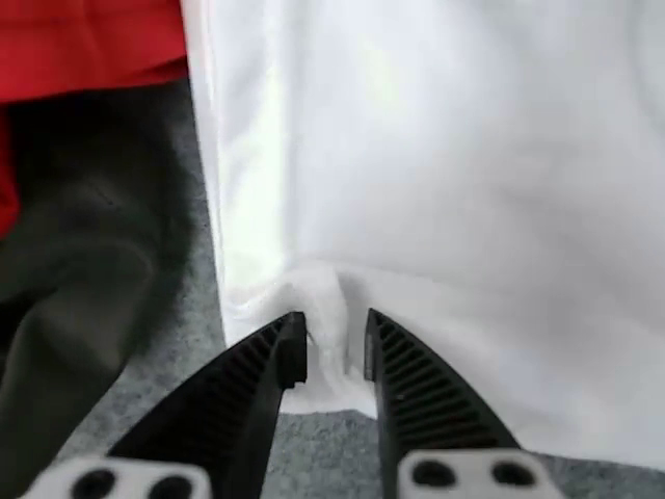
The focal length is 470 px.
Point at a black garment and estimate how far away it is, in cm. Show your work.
Location: (81, 255)
Edges: (66, 439), (96, 98)
Apparent size = sqrt((96 - 66)^2 + (439 - 98)^2) = 342 px
Real size: about 8.1 cm
Distance = focal length * real size / apparent size = 470 * 8.1 / 342 = 11.1 cm
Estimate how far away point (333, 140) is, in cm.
11.6
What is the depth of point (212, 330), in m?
0.14
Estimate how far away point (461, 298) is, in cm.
12.8
